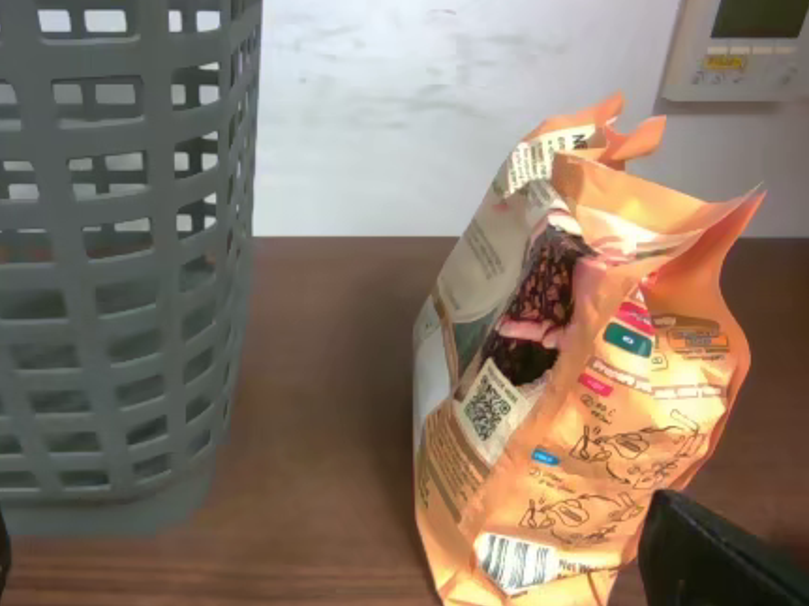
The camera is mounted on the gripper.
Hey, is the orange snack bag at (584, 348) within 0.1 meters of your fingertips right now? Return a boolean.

False

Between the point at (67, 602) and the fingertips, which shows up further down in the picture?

The point at (67, 602)

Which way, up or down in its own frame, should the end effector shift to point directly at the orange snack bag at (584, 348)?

Down

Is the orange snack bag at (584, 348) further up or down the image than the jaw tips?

Up

